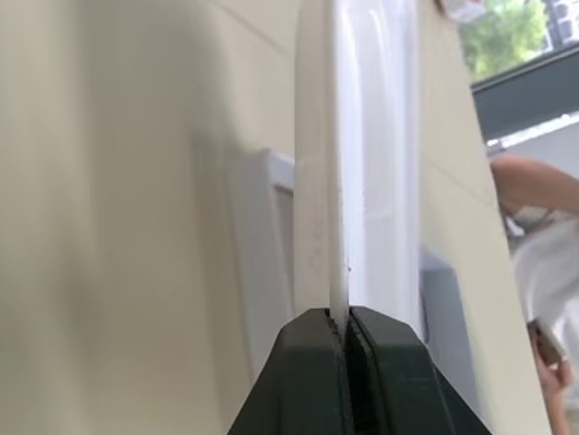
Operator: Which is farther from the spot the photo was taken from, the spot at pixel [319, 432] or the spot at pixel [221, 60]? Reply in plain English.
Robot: The spot at pixel [221, 60] is further away.
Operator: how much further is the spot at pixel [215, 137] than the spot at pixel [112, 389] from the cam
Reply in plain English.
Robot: Just about 0.081 metres.
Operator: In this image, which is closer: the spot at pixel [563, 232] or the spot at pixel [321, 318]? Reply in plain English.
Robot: The spot at pixel [321, 318], it seems.
